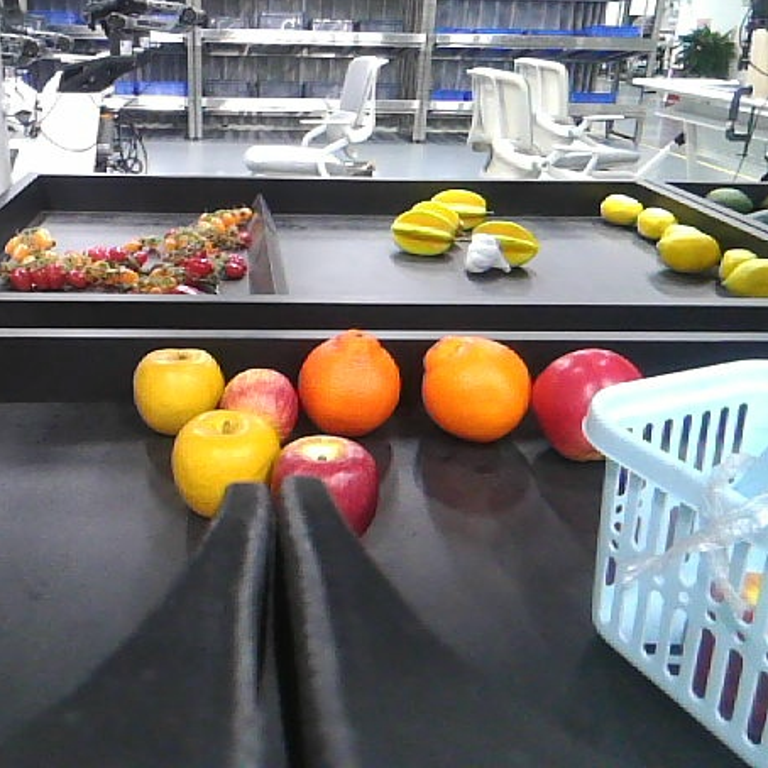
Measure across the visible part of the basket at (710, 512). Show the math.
Real size ≈ 21.6 cm
Endpoints: (710, 367), (710, 729)
Apparent size = 729 − 367 = 362 px
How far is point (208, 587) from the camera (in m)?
0.085
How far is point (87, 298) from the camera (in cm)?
90.4
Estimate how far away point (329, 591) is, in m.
0.085
